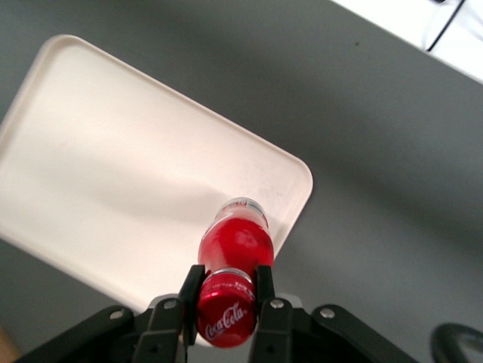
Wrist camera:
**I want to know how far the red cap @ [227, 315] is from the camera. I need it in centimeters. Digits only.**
11.5

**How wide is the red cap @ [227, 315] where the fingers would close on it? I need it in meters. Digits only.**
0.023

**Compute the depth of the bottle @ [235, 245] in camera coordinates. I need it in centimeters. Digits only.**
15.7

